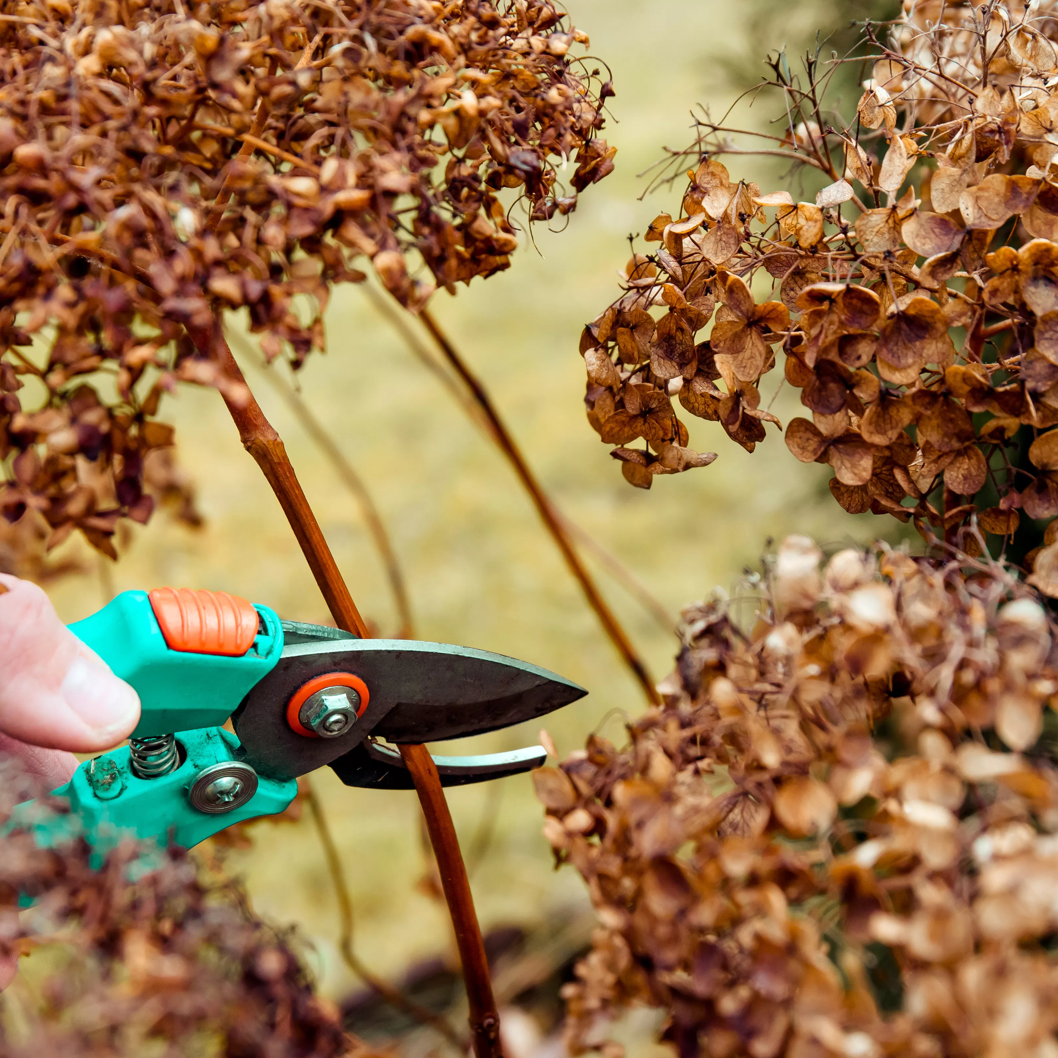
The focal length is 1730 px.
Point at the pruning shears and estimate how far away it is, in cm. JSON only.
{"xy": [243, 690], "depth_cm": 34.4}
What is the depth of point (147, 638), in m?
0.34
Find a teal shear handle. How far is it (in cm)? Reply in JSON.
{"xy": [167, 731], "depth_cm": 35.4}
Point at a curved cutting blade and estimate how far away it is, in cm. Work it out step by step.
Location: (396, 699)
Edges: (233, 719), (582, 692)
Size in the image = sqrt((582 - 233)**2 + (719 - 692)**2) = 350 px
Real size ~ 7.2 cm
Depth = focal length * real size / size in the image = 1730 * 7.2 / 350 = 35.6 cm
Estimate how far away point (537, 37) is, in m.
0.32
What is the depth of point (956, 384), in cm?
31.5
